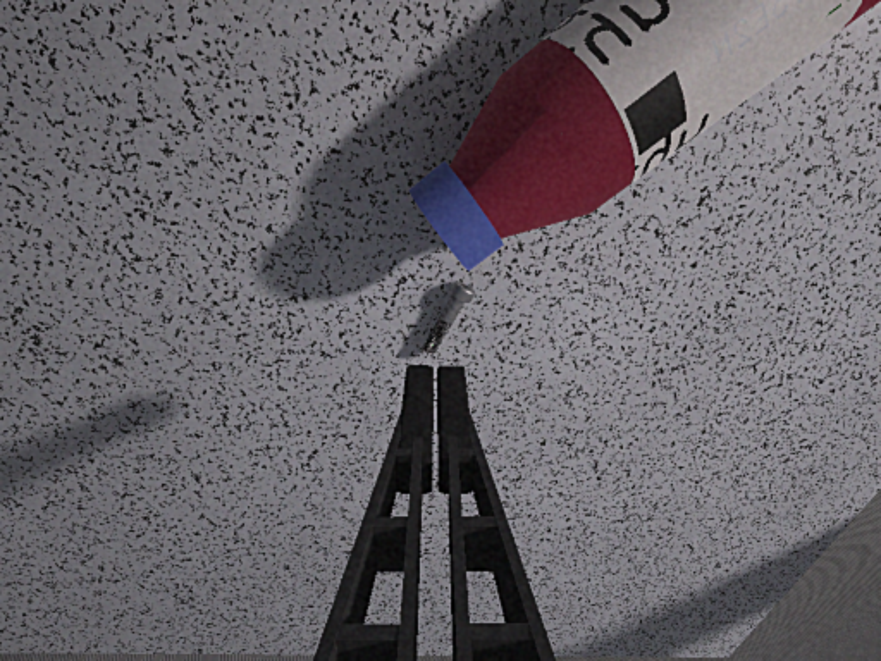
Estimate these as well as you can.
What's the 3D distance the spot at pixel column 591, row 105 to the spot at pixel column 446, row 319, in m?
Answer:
~0.08 m
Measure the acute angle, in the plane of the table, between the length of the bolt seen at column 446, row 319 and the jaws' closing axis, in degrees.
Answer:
~62°
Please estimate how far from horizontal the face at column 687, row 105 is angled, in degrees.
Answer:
~20°
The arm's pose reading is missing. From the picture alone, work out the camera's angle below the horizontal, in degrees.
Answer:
~63°
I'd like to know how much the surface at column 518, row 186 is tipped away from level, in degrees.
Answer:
~22°
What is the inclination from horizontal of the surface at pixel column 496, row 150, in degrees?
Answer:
~43°
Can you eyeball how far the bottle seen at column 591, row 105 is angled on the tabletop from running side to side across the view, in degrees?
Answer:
~37°
